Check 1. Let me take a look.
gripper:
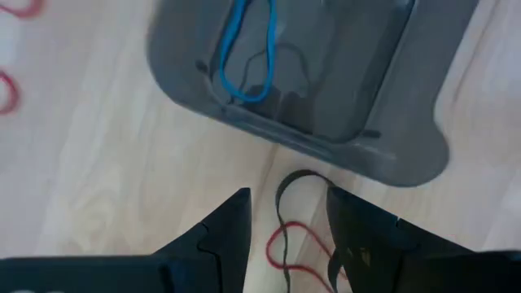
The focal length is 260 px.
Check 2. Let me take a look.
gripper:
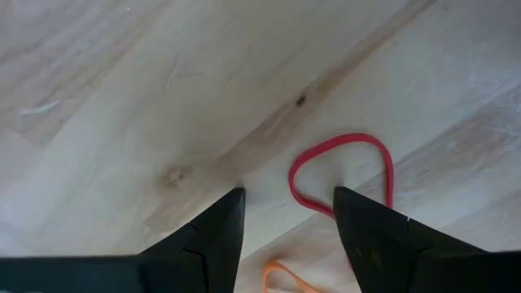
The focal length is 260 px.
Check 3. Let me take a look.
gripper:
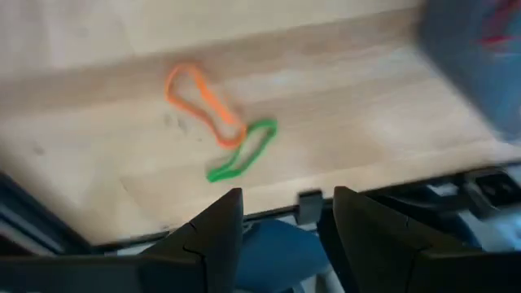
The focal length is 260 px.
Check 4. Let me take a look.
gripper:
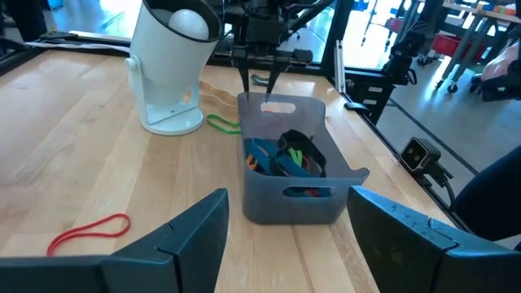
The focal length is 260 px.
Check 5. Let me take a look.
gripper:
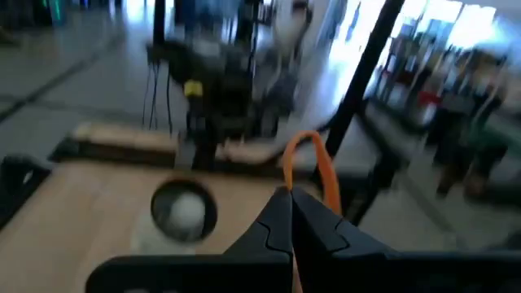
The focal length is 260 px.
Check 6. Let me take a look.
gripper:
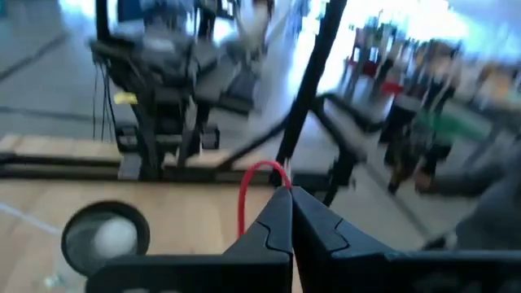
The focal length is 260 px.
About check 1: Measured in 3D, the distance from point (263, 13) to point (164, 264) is 18.8 cm.
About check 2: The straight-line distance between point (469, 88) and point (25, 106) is 15.3 cm.
